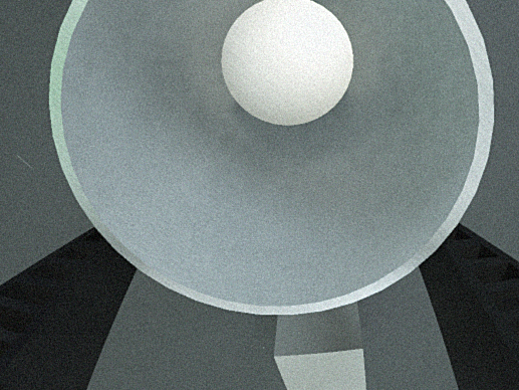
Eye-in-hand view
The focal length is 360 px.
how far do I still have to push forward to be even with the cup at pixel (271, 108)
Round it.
3 centimetres
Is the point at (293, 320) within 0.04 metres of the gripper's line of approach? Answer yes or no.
no
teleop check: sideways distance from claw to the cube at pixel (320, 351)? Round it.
2 centimetres to the right
